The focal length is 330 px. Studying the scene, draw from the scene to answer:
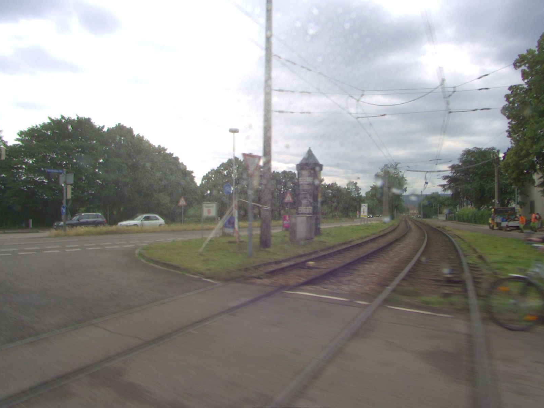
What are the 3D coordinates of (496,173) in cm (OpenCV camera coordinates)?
(3092, -399, 4432)

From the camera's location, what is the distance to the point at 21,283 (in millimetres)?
7056

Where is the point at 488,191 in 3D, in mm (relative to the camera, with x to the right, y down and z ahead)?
(33814, -1866, 50377)

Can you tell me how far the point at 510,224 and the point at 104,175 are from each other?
46.9 metres

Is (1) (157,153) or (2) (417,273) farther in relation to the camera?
(1) (157,153)

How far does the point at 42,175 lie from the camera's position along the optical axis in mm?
43012

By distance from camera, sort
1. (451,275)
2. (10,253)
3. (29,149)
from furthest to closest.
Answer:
1. (29,149)
2. (10,253)
3. (451,275)

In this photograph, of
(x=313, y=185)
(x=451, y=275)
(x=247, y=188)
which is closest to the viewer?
(x=451, y=275)

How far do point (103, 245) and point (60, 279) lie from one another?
7.24 meters

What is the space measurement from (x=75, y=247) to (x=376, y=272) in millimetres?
11598

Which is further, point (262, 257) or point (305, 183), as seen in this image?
point (305, 183)

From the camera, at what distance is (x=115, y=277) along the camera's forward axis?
777 cm

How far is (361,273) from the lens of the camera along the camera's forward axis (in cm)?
951

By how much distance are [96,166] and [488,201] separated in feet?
204

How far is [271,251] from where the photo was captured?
41.0 feet

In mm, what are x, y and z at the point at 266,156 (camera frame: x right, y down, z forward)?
(-190, -1831, 13577)

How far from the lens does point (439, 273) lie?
9212 millimetres

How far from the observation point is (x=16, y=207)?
154ft

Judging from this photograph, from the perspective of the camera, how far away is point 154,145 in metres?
56.1

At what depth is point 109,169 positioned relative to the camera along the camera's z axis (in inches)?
1785

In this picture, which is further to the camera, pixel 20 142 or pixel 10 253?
pixel 20 142

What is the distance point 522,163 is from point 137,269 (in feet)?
138

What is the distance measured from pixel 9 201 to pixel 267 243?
43032mm
